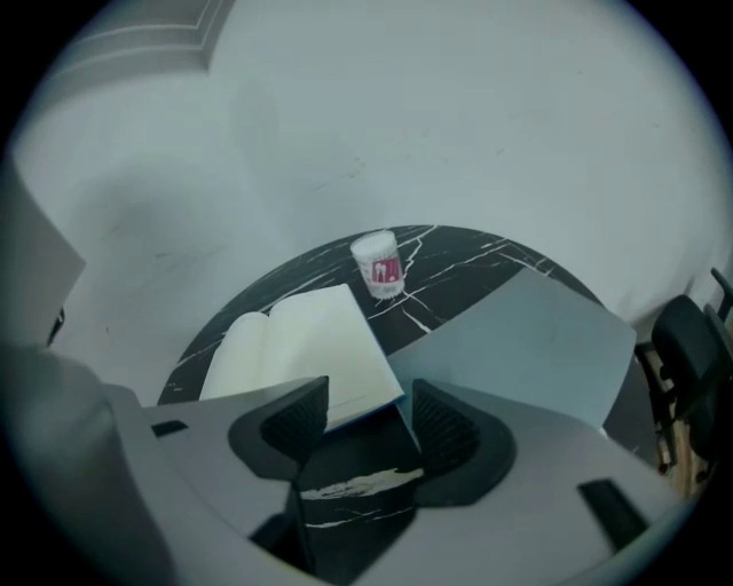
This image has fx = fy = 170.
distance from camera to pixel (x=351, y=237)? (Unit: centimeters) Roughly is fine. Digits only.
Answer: 52
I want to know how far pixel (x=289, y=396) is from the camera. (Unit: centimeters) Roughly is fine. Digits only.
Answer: 7
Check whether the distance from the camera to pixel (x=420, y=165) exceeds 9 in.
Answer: Yes
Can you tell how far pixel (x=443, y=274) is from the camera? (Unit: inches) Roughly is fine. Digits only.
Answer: 9
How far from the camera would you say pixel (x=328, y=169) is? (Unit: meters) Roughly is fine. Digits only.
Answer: 0.42
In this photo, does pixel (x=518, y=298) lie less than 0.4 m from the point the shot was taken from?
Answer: Yes
